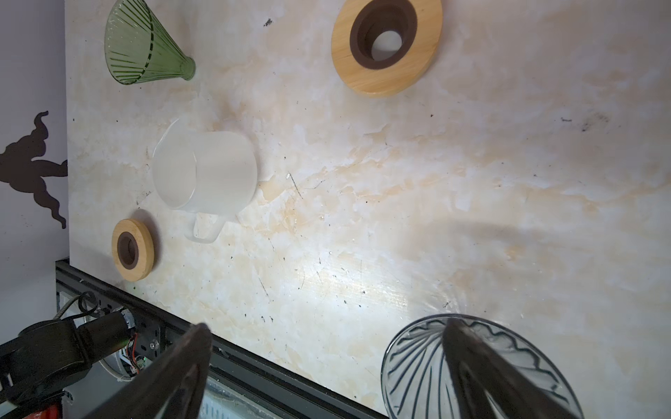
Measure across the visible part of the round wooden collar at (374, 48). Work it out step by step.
Real size ≈ 9.7 cm
Edge pixels: (331, 48), (437, 48)
Size in the image = 437 − 331 = 106 px
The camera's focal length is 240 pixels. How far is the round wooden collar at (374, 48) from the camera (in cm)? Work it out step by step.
Distance from the camera = focal length × real size / size in the image = 240 × 9.7 / 106 = 22.0 cm
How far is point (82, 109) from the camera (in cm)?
48.6
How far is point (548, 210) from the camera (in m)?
0.193
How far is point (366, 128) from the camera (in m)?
0.250
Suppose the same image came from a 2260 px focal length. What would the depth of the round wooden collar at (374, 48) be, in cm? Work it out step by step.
Distance from the camera = focal length × real size / size in the image = 2260 × 9.7 / 106 = 206.8 cm
